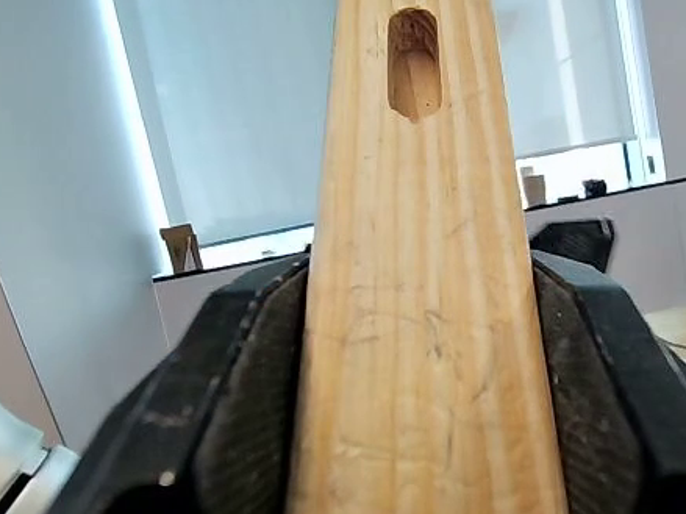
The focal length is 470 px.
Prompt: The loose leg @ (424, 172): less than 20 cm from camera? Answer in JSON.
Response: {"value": true}

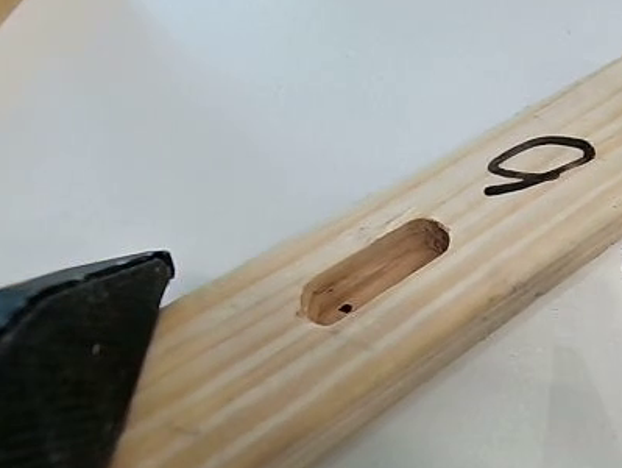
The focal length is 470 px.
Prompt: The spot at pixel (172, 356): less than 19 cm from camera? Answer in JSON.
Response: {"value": true}

